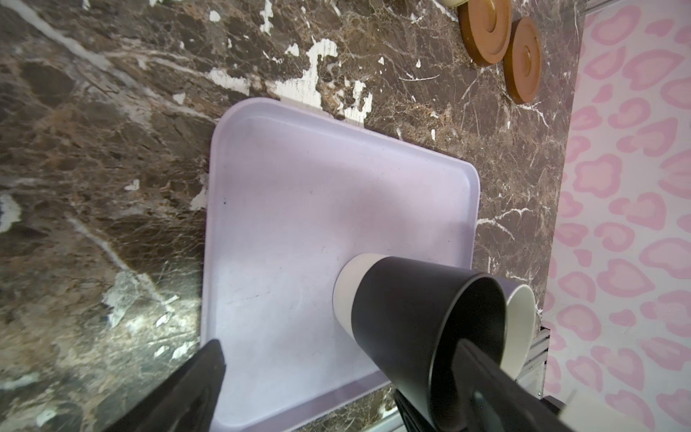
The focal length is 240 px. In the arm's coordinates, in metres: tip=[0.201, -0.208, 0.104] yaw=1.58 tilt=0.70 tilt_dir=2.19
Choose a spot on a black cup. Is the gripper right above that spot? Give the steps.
Black cup: pixel (411, 299)
Spot straight below the gripper: (257, 283)
Gap right in the image ≈ 0.066 m
Gap up in the image ≈ -0.001 m
Image right, in the arm's axes = (cos(yaw), sin(yaw)) = (cos(1.58), sin(1.58)) = (-0.009, 1.000)
Image up, in the arm's axes = (-sin(yaw), cos(yaw)) = (-1.000, -0.009)
Move = gap right × image right + gap up × image up = 0.066 × (-0.009, 1.000) + (-0.001) × (-1.000, -0.009) = (0.000, 0.066) m
New position = tip + move = (0.201, -0.208) + (0.000, 0.066) = (0.201, -0.142) m
Length of the move = √(0.000² + 0.066²) = 0.066 m
Lined up (within 0.02 m)? 0.066 ≥ 0.02, so no
